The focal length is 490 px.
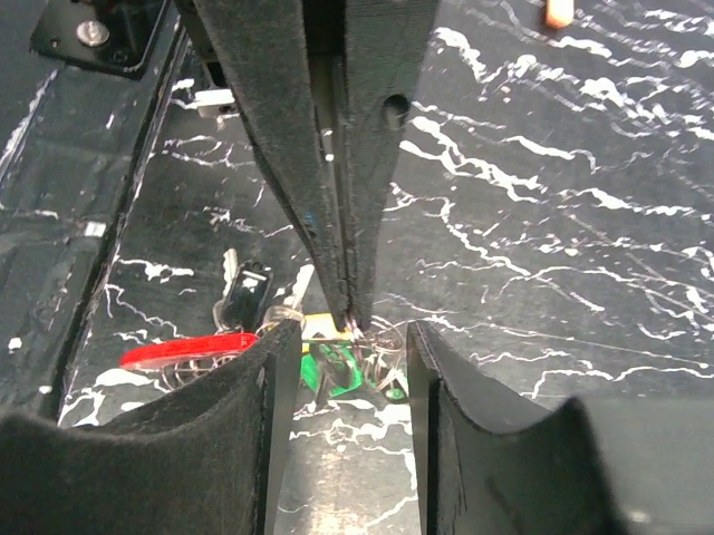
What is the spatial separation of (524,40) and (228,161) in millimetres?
302

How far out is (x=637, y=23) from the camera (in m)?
0.494

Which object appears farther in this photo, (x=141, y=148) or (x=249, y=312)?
(x=141, y=148)

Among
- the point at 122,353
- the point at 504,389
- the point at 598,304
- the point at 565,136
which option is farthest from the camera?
the point at 565,136

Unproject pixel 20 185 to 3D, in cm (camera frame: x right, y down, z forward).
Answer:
(-19.7, -4.8, 29.0)

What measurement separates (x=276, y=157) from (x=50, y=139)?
0.818 ft

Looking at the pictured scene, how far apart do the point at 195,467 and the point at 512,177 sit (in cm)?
35.6

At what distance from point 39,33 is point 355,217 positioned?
0.313 m

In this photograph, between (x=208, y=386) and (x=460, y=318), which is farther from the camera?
(x=460, y=318)

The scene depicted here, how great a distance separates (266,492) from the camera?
0.328 ft

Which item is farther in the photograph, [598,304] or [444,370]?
[598,304]

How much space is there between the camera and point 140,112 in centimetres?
32.7

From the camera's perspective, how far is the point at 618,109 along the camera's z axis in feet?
1.421

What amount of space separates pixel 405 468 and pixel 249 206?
0.187m

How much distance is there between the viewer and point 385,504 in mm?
262

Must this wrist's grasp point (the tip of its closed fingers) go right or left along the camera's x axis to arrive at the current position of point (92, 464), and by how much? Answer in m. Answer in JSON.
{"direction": "left", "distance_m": 0.022}

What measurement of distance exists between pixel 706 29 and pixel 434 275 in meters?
0.474

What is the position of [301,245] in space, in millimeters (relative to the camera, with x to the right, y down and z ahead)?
(-35, -14, 312)

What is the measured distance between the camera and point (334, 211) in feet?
0.481

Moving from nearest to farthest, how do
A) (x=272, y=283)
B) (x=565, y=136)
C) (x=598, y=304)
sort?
(x=272, y=283) → (x=598, y=304) → (x=565, y=136)

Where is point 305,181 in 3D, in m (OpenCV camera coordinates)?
(-0.014, -0.024, 0.135)

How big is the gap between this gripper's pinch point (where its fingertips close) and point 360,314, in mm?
17

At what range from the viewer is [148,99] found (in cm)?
33.2

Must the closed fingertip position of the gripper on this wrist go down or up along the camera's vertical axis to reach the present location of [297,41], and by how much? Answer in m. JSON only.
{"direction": "up", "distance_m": 0.070}

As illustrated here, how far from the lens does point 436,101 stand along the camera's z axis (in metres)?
0.388

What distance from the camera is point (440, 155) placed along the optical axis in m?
0.367

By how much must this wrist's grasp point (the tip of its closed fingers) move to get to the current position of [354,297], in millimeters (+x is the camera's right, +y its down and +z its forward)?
(1, -9, 12)
